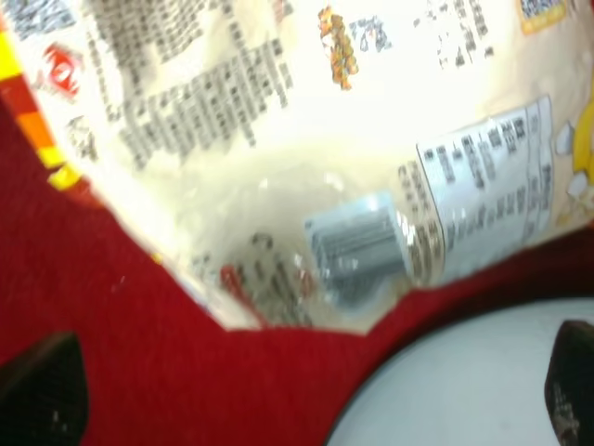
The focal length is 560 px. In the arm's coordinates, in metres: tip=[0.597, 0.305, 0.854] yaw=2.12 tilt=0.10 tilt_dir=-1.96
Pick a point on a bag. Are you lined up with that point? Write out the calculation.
Bag: pixel (306, 139)
Where the gripper would land: (321, 277)
Gap right in the picture ≈ -0.005 m
Gap up in the picture ≈ 0.039 m
Picture right, in the arm's axes = (cos(yaw), sin(yaw)) = (cos(2.12), sin(2.12)) = (-0.522, 0.853)
Picture up, in the arm's axes = (-sin(yaw), cos(yaw)) = (-0.853, -0.522)
Move = gap right · picture right + gap up · picture up = -0.005 · (-0.522, 0.853) + 0.039 · (-0.853, -0.522) = (-0.031, -0.025) m
Target = tip + move = (0.597, 0.305) + (-0.031, -0.025) = (0.566, 0.280) m
Length of the move = √((-0.031)² + (-0.025)²) = 0.040 m
Lined up (within 0.02 m)? 0.040 ≥ 0.02, so no
